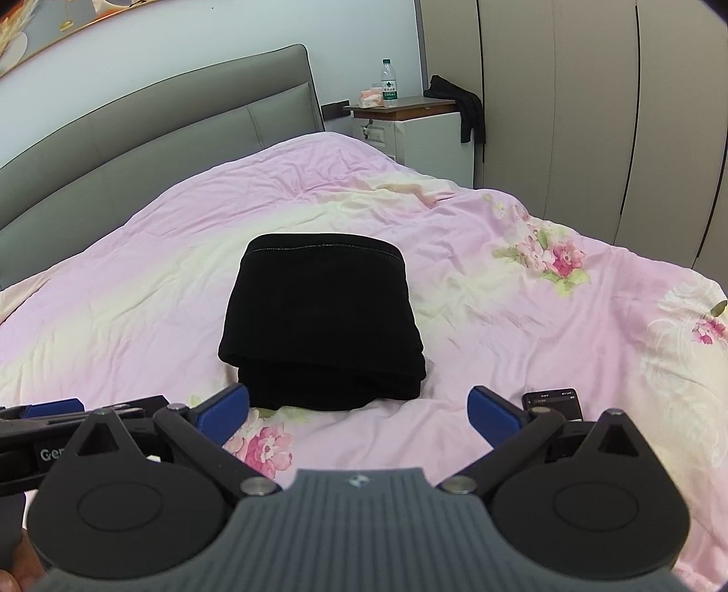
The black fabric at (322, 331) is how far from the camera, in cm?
About 36 centimeters
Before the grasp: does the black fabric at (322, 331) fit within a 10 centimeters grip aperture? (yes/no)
No
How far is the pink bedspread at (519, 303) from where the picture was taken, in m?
About 0.46 meters
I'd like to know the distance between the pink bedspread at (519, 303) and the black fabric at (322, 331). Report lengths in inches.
About 12 inches
